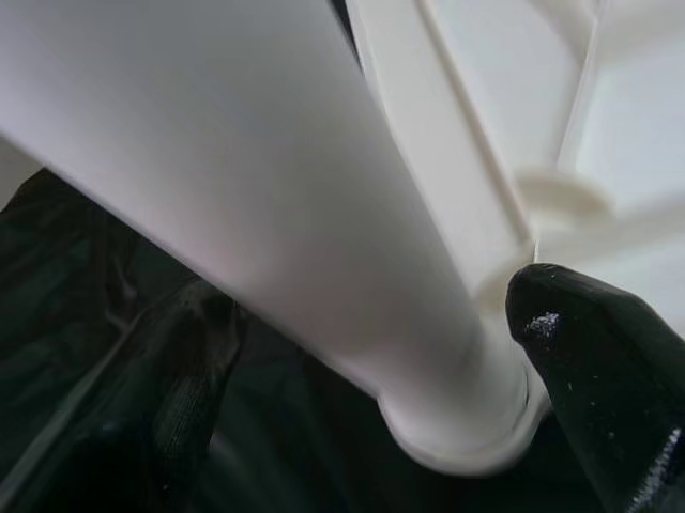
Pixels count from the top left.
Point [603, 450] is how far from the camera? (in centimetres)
6.8
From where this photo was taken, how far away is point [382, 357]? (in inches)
3.5
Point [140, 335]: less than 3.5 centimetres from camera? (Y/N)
N.
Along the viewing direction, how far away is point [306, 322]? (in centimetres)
8.1
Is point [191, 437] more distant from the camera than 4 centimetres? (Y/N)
Y.
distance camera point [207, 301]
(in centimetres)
7.7
